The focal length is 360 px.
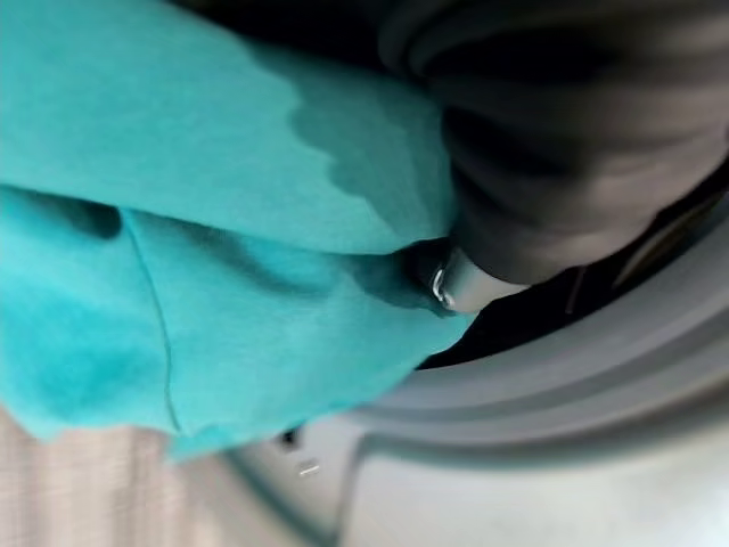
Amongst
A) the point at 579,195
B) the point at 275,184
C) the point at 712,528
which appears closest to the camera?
the point at 579,195

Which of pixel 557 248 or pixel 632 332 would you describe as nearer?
pixel 557 248

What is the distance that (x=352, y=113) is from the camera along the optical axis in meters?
0.070

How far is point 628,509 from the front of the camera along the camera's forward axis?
0.330 ft

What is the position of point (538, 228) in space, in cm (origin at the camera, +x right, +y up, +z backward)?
(2.9, 1.1, -6.2)

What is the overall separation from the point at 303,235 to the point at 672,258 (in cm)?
8.9

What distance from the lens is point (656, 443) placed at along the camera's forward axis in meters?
0.095

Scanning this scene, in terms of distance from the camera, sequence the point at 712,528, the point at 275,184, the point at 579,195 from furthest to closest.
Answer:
the point at 712,528 > the point at 275,184 > the point at 579,195

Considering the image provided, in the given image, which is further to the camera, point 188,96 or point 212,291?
point 212,291

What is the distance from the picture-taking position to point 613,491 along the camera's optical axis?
0.101 meters

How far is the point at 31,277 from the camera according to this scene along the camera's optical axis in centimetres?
8.4

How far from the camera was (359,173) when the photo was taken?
2.93 inches

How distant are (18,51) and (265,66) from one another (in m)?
0.038

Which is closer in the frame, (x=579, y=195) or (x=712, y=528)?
(x=579, y=195)

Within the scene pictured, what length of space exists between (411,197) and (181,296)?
59 millimetres

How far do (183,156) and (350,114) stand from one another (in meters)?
0.033

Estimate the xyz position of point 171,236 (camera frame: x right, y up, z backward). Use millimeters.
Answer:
(-46, 13, -81)

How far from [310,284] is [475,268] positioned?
1.60 inches

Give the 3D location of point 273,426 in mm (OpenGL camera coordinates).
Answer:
(-33, -45, -118)

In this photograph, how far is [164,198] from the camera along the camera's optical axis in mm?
71

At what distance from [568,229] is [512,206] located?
1.0 cm

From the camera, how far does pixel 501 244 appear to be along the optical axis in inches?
2.71

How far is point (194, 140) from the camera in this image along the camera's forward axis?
6.8 cm
